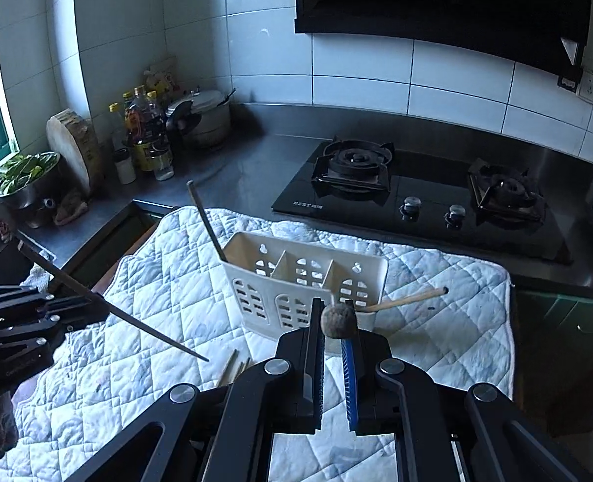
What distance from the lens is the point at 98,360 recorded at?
39.4 cm

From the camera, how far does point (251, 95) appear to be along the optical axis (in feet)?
3.42

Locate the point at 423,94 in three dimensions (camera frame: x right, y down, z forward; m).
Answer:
(0.395, -0.465, 0.819)

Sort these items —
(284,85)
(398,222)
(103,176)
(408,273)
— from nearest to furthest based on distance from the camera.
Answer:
1. (408,273)
2. (398,222)
3. (103,176)
4. (284,85)

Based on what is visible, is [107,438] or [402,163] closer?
[107,438]

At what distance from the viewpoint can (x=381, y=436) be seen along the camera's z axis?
0.30 m

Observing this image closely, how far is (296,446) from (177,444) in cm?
32.2

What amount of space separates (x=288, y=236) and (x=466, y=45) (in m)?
0.71

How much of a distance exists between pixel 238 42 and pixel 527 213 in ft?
3.56

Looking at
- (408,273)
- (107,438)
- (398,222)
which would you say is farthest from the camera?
(398,222)

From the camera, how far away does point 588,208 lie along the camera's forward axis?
0.55 metres

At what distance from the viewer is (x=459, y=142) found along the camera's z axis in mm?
842

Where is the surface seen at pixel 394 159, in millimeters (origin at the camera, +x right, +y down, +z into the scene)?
(301, -254, 884)

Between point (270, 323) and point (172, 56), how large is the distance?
1190 millimetres

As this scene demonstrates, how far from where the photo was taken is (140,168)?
0.92 metres

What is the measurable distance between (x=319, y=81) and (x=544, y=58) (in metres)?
0.74

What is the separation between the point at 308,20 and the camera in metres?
0.74

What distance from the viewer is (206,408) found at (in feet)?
0.23

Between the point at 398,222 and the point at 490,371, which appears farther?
the point at 398,222

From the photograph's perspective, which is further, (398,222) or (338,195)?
(338,195)

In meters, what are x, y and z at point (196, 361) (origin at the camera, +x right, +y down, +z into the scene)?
(-0.148, 0.173, 0.400)

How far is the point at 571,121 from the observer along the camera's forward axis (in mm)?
625

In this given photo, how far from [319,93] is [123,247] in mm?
805
